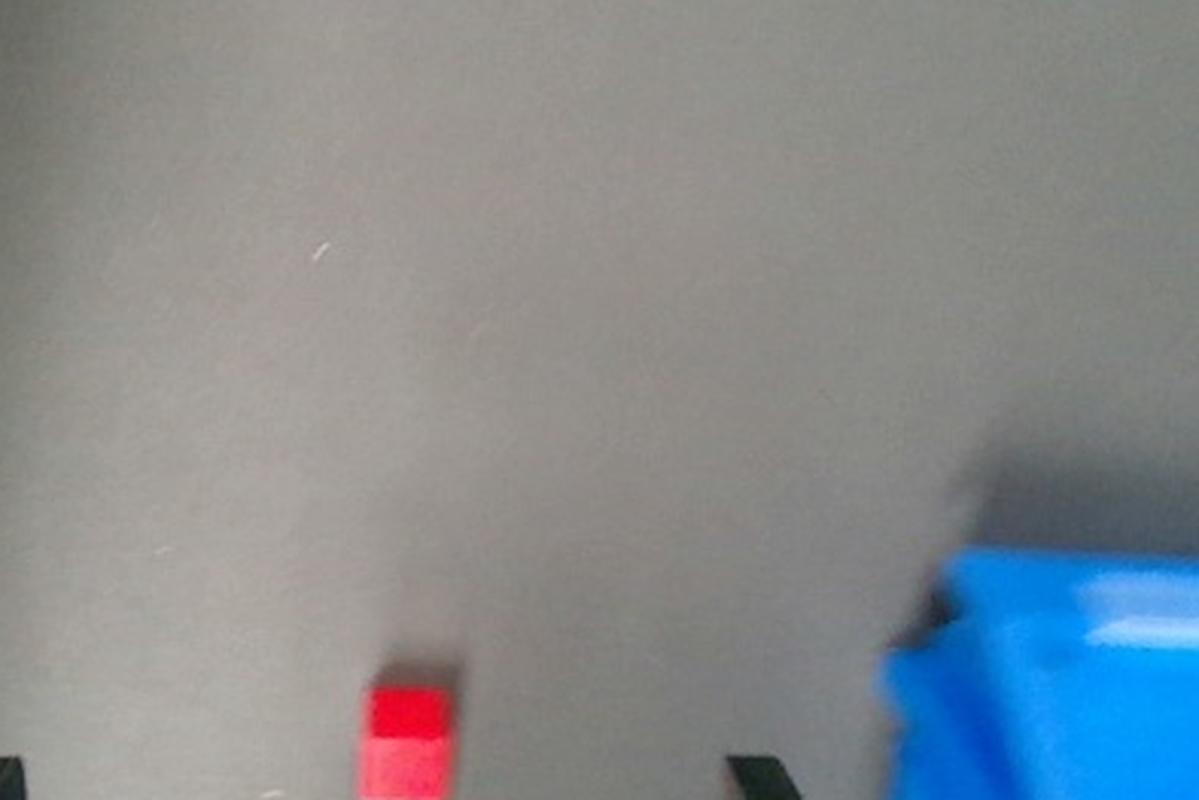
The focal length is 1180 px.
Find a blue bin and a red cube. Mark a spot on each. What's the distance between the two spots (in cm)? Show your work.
Blue bin: pixel (1145, 758), depth ≈ 50.3 cm
Red cube: pixel (409, 722), depth ≈ 51.0 cm
Difference across the image ≈ 31.8 cm
Depth difference = 51.0 - 50.3 = 0.7 cm
Total distance = √(difference across the image² + depth difference²) = √(31.8² + 0.7²) = 31.8 cm
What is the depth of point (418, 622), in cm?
51.5
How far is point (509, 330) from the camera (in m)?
0.472
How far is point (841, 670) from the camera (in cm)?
53.4
